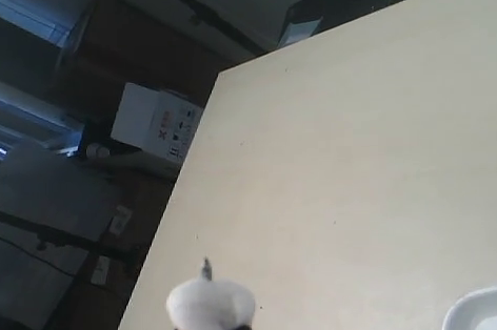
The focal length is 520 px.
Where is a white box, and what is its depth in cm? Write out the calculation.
Location: (156, 121)
Edges: (143, 149), (168, 93)
Apparent size = sqrt((168 - 143)^2 + (149 - 93)^2) = 61 px
True size ≈ 20.5 cm
Depth = focal length * true size / apparent size = 520 * 20.5 / 61 = 174.8 cm
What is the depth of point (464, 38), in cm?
46.7
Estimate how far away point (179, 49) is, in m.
1.809
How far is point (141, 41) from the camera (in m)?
1.762
